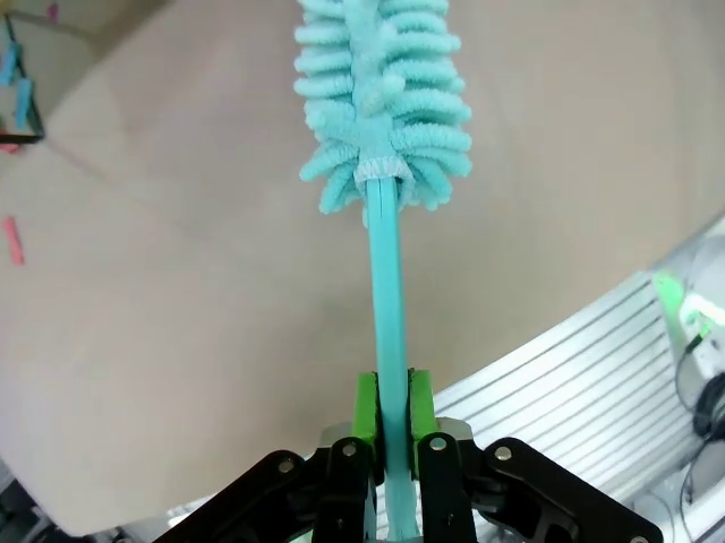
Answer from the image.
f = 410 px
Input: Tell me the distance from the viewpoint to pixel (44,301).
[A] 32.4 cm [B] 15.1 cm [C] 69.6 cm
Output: A
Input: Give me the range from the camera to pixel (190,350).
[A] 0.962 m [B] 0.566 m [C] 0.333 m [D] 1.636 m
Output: C
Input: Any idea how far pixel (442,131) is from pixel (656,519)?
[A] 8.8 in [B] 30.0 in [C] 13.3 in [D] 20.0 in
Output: B
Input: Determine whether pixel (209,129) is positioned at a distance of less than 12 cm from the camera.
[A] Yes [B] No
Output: B
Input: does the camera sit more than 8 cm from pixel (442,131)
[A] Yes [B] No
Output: A
